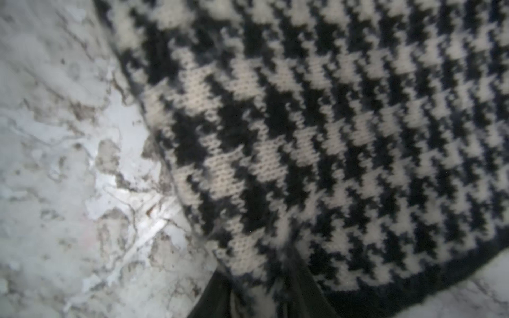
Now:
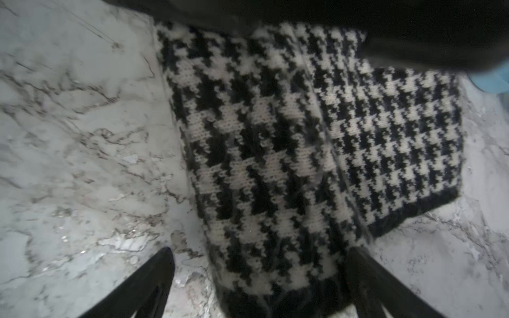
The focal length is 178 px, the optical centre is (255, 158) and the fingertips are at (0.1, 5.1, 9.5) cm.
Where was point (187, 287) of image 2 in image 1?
[100, 224]
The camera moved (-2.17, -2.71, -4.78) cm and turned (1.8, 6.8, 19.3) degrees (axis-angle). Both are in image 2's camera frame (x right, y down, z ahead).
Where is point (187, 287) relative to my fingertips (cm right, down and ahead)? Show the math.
Same point in image 1: (100, 224)
Lens distortion: small
Corrected for the turn = (100, 224) rotated by (-1.8, -6.8, -19.3) degrees = (93, 296)
Disparity in x = 93 - 187 = -94 px
Pixels from centre = 93 - 255 = -162 px
Depth = (focal length · move right - pixels from centre · move ahead) / disparity = (178 · (-2.17) - (-162) · (-4.78)) / (-94) = (-386.26 - 774.36) / (-94) = -1160.62 / (-94) = 12.3 cm
Right of the camera ≈ -4.7 cm
Down from the camera ≈ 8.4 cm
From the fingertips = (right, down, depth) - fingertips = (-4.7, 8.4, 12.3) - (0.1, 5.1, 9.5) = (-4.8, 3.3, 2.8) cm
Is that point where the fingertips would close? no
